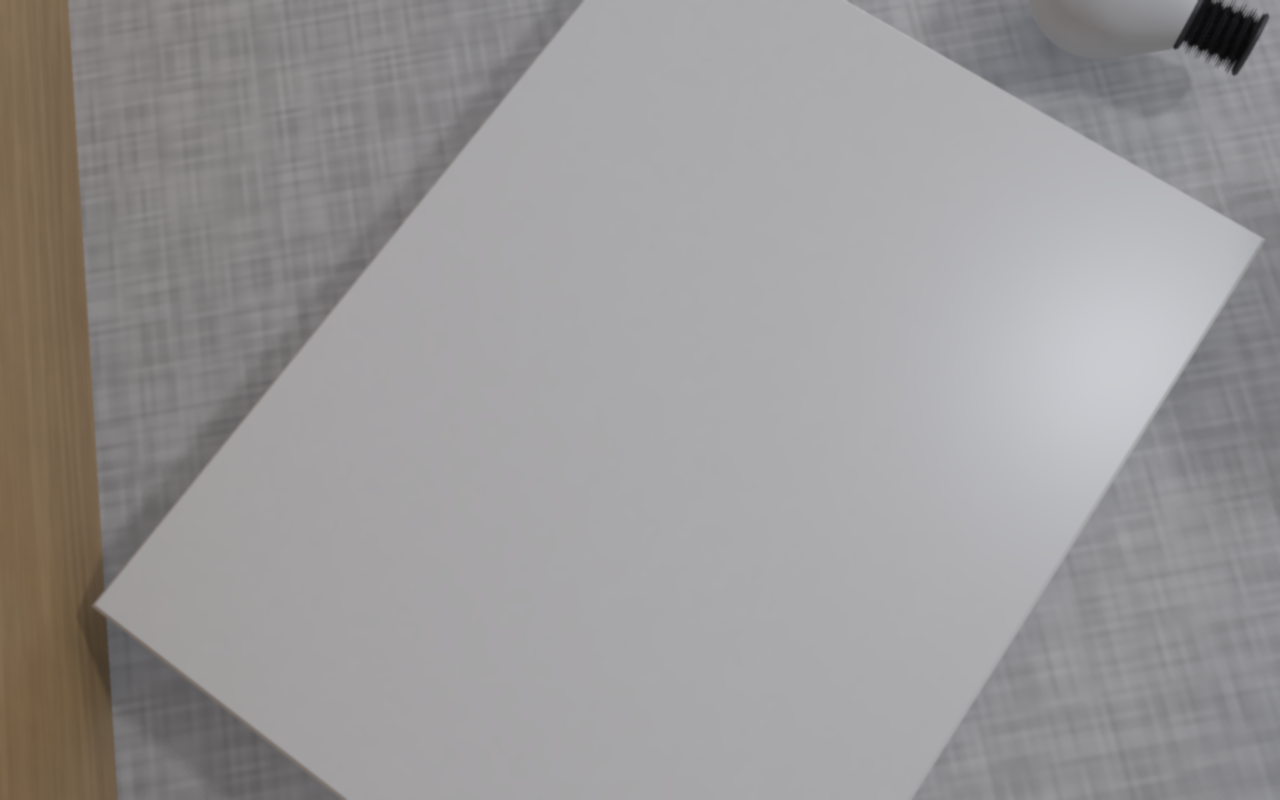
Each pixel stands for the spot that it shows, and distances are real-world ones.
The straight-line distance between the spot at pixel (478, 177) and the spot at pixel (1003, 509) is 14.6 cm.
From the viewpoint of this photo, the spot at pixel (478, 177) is 35.4 cm away.
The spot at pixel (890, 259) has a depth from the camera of 34.3 cm.
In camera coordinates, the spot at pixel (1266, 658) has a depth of 33.5 cm.
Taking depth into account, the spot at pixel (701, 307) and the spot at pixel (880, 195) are 5.1 cm apart.
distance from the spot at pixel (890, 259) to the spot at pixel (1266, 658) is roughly 12.5 cm
